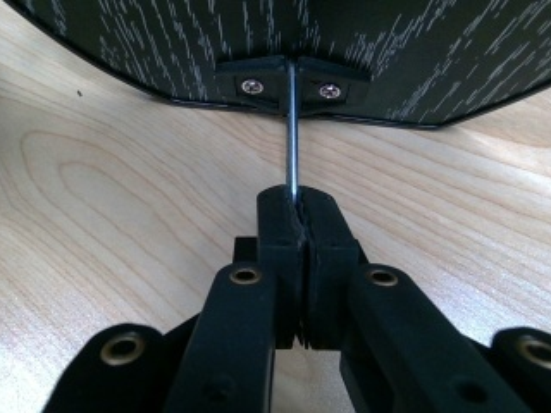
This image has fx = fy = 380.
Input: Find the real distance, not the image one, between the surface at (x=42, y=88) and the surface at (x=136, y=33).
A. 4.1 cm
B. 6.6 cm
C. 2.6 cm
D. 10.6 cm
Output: B
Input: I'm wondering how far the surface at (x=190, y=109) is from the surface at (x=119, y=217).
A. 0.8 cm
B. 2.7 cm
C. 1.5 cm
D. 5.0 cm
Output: D
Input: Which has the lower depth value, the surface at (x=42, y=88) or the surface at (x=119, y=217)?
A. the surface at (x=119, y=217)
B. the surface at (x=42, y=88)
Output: A
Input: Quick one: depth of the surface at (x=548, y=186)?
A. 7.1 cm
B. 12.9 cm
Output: B
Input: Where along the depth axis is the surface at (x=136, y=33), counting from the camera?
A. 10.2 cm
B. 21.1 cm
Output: A
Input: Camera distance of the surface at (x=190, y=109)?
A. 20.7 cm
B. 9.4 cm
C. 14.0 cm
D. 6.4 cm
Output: C
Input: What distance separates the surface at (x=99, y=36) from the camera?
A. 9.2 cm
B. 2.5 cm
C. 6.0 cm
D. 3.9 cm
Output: A
